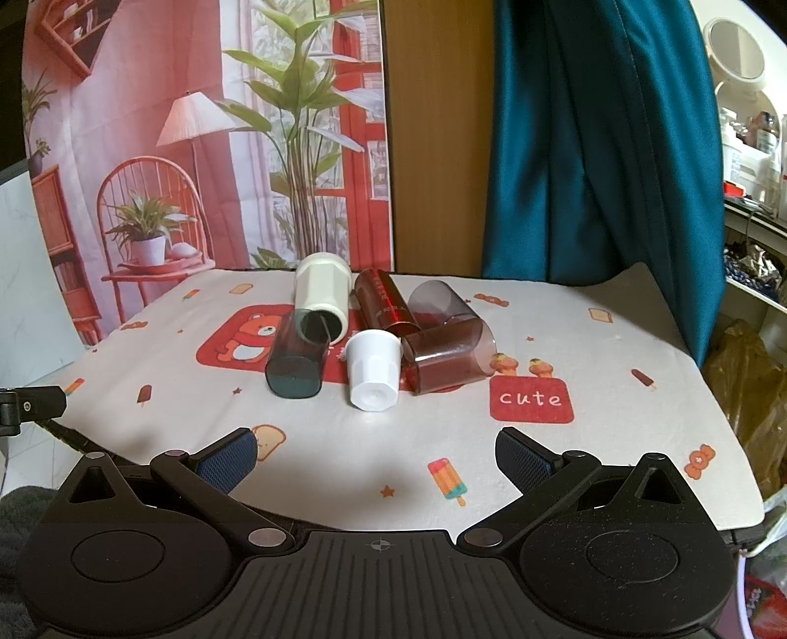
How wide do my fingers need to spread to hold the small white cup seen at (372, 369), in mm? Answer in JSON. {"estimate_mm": 54}
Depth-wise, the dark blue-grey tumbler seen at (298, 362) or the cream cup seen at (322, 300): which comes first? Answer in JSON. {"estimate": "dark blue-grey tumbler"}
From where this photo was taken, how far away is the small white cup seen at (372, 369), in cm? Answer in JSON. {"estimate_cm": 35.8}
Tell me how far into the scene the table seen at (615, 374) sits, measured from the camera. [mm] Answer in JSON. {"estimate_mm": 397}
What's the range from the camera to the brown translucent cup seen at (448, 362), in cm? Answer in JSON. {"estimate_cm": 37.1}
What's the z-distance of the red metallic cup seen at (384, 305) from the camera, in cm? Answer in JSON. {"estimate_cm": 46.1}
